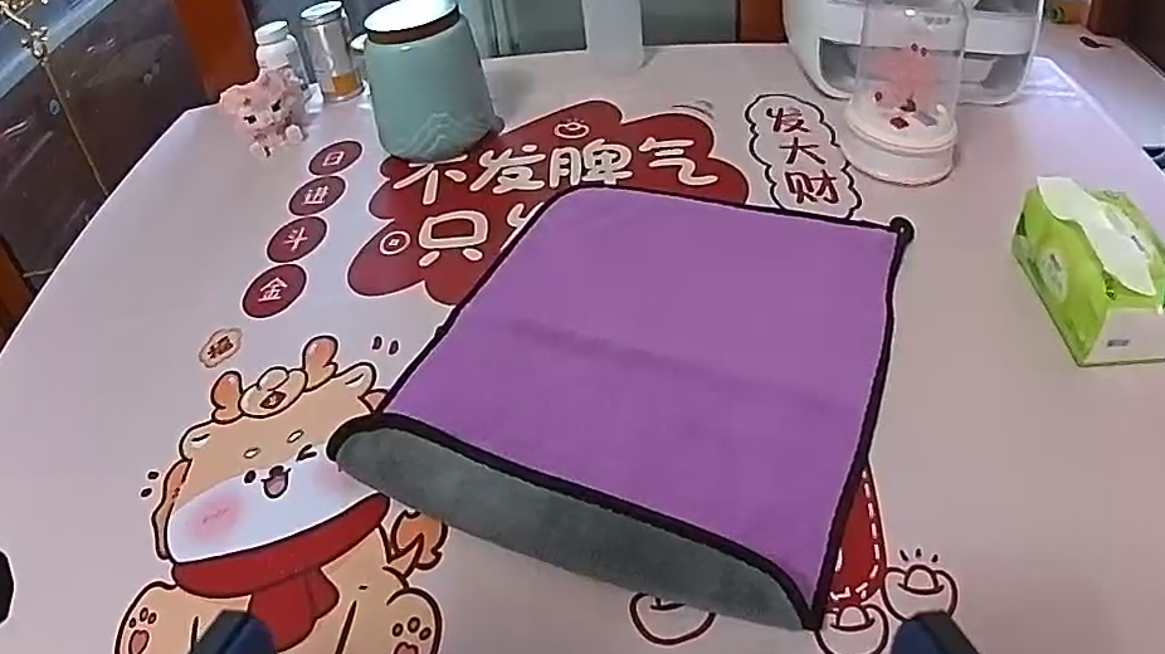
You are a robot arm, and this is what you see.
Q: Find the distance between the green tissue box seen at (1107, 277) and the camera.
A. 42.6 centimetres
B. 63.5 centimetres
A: A.
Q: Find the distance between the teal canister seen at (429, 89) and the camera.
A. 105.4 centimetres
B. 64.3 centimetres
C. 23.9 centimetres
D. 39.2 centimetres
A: B.
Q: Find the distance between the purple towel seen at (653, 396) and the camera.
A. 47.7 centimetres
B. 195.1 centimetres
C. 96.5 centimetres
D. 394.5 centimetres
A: A.
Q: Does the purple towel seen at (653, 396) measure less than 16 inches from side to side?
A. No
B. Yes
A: B.
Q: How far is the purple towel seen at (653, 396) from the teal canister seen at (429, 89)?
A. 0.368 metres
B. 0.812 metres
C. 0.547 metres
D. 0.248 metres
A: A.
